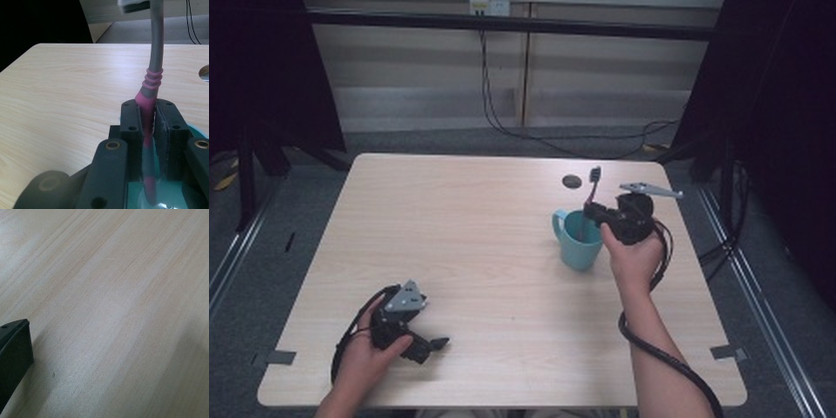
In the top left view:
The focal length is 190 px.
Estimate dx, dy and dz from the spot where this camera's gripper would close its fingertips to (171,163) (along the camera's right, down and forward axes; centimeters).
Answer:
(0.4, 1.8, -3.4)

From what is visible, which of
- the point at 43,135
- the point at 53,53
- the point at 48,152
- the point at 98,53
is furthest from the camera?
the point at 53,53

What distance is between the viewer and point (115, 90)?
35.3 centimetres

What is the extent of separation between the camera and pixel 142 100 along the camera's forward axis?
9.8cm

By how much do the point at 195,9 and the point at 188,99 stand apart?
1.321m

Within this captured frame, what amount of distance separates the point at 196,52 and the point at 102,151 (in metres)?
0.352

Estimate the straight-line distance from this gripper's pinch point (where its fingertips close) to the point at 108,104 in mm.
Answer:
227

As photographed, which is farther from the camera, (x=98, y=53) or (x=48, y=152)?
(x=98, y=53)

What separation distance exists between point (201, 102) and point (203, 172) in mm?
243

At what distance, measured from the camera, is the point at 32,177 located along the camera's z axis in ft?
0.944

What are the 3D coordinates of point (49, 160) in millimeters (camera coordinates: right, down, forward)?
(-82, 84, 297)

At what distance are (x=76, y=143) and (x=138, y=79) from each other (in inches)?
6.28

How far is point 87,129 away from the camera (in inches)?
12.34

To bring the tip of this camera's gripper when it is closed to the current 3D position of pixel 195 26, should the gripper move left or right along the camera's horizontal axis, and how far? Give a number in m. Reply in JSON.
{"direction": "right", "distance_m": 0.770}

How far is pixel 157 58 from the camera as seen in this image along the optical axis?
0.291ft

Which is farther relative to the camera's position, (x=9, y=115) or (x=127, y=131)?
(x=9, y=115)

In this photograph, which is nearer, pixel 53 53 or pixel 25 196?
pixel 25 196

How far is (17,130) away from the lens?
1.225 ft

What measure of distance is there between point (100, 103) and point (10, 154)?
0.559ft

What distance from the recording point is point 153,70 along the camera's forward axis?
3.56 inches

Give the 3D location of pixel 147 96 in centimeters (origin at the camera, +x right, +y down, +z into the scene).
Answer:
(2.2, -0.4, 9.5)

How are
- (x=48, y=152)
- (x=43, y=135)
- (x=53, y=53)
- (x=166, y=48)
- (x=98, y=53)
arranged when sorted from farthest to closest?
(x=53, y=53) → (x=98, y=53) → (x=166, y=48) → (x=43, y=135) → (x=48, y=152)

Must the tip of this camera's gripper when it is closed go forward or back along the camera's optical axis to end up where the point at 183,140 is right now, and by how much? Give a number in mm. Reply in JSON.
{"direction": "back", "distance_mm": 37}

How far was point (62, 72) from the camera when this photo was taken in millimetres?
463

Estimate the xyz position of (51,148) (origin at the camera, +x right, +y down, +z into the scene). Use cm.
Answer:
(-8.2, 6.9, 31.2)

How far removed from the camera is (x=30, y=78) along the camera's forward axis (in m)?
0.494

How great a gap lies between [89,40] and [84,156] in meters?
1.244
